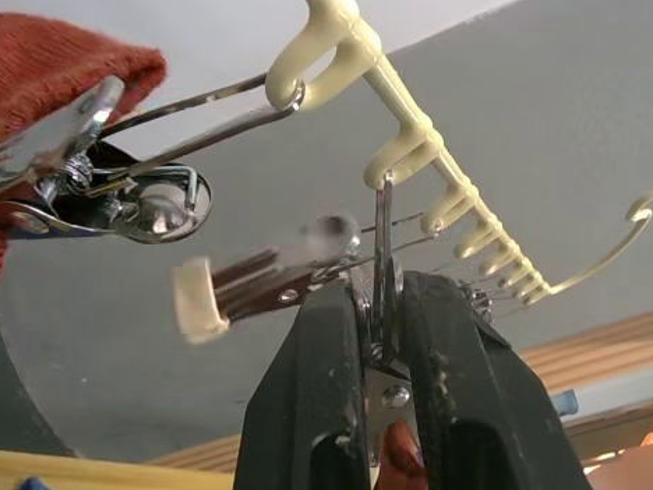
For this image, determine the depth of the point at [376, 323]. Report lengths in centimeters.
10 cm.
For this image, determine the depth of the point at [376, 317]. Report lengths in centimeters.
10 cm.
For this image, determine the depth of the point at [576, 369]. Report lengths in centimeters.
47 cm.
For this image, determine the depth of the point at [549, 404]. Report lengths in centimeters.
7 cm.
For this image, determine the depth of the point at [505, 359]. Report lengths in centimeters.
8 cm.
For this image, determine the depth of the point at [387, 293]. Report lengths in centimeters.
10 cm.
